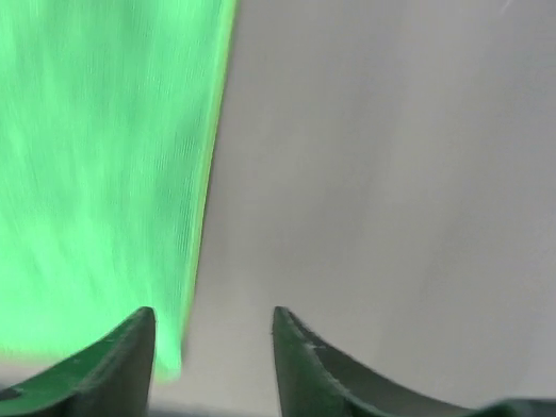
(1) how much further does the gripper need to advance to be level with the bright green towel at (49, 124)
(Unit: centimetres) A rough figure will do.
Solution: 9 centimetres forward.
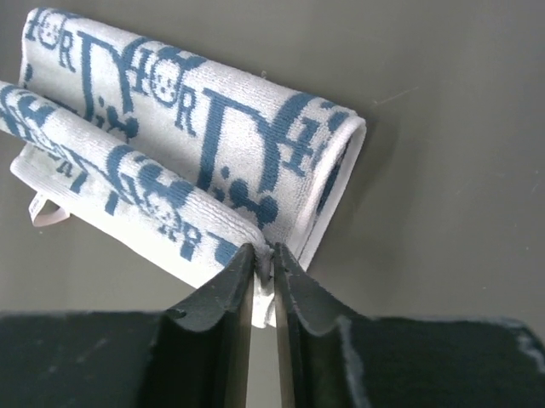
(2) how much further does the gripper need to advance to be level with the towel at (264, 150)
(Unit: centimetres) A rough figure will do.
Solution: 4 centimetres forward.
